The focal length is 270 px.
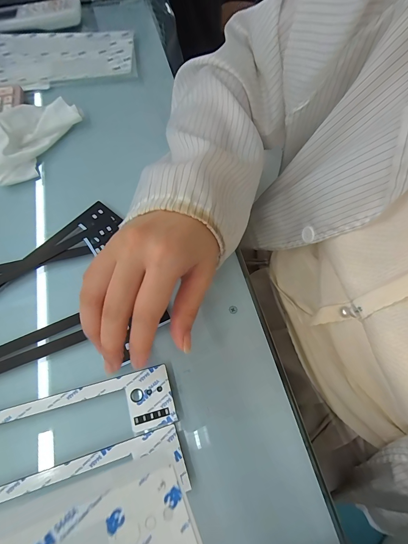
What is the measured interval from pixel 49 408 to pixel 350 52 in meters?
0.37

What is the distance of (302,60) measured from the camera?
246mm

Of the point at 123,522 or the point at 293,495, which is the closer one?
the point at 123,522

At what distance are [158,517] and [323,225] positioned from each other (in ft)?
0.83

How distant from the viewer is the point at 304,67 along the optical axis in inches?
9.72

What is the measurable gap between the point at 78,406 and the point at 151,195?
178 millimetres

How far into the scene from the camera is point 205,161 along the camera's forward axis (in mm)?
205

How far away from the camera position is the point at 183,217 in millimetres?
188

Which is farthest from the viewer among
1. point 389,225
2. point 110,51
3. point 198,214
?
point 110,51

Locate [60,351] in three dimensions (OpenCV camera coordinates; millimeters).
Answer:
(-128, 71, 235)

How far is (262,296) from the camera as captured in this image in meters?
0.35

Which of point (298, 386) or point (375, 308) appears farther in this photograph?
point (298, 386)

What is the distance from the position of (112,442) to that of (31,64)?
1.793 feet

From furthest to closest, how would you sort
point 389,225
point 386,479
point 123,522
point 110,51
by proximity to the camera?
point 110,51, point 386,479, point 389,225, point 123,522

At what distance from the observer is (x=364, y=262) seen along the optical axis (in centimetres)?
23.9

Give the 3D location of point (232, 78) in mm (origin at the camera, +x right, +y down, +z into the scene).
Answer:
(27, -187, 277)

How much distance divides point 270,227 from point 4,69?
0.47 metres

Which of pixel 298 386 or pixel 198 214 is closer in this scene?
pixel 198 214

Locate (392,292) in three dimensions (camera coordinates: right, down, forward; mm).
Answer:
(146, 16, 219)

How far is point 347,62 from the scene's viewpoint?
0.24m

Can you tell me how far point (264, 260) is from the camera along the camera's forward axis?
0.39m

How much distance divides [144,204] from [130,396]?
0.15 meters

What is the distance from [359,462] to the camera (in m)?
0.32
